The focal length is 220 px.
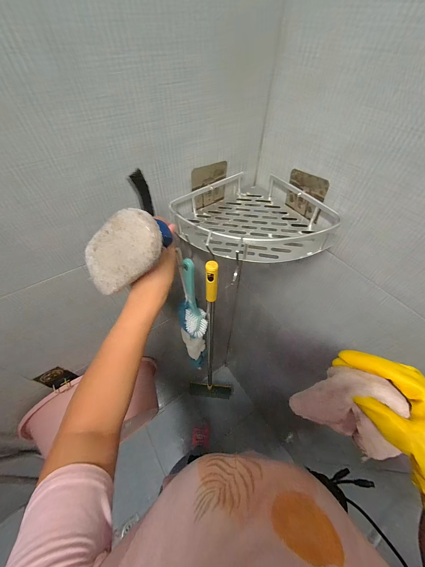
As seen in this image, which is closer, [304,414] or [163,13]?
[163,13]

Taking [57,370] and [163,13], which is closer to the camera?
[163,13]

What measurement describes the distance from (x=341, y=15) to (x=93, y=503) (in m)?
0.574

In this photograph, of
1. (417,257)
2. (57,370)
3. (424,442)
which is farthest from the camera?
(57,370)

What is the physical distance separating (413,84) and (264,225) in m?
0.219

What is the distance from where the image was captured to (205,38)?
251 millimetres

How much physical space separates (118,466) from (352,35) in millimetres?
1562

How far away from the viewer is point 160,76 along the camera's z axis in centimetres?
24.9

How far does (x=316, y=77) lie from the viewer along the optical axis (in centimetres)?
28.3

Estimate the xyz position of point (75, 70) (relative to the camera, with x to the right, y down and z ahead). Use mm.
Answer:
(-134, -208, 211)

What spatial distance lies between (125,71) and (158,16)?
5.8cm

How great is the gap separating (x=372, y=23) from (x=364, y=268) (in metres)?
0.281

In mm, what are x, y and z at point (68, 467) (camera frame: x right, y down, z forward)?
(-152, 195, 228)

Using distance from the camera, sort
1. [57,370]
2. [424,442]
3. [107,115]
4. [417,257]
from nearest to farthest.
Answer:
1. [424,442]
2. [107,115]
3. [417,257]
4. [57,370]

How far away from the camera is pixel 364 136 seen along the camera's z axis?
0.266 meters

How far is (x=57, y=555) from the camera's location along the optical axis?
175mm

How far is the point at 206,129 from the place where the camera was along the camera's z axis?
1.054ft

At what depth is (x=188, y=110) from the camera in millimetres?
291

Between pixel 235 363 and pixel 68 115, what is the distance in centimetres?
140.2

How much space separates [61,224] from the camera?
299mm

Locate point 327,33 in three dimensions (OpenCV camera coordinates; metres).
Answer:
(0.136, -0.295, 0.254)

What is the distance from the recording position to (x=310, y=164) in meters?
0.338

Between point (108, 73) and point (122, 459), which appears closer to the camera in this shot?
point (108, 73)
